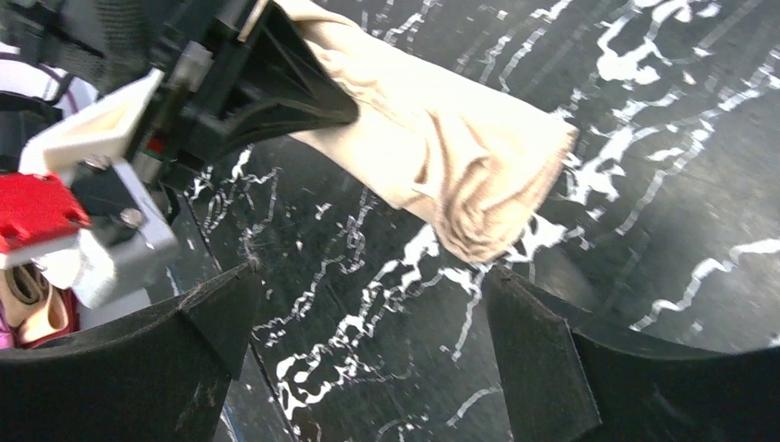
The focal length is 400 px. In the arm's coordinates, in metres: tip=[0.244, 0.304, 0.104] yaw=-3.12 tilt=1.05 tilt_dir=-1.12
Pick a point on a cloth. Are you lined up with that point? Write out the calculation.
Cloth: at (456, 151)
Spot straight below the gripper: (463, 261)
Error right in the image ≈ 0.002 m
Error up in the image ≈ 0.058 m
Image right, in the arm's axes = (cos(yaw), sin(yaw)) = (cos(-3.12), sin(-3.12)) = (-1.000, -0.022)
Image up, in the arm's axes = (-sin(yaw), cos(yaw)) = (0.022, -1.000)
Move = error right × image right + error up × image up = 0.002 × (-1.000, -0.022) + 0.058 × (0.022, -1.000) = (-0.001, -0.058) m
Goal = tip + move = (0.244, 0.304) + (-0.001, -0.058) = (0.243, 0.246) m
Length of the move = √((-0.001)² + (-0.058)²) = 0.058 m
Lined up (within 0.02 m)? 0.058 ≥ 0.02, so no
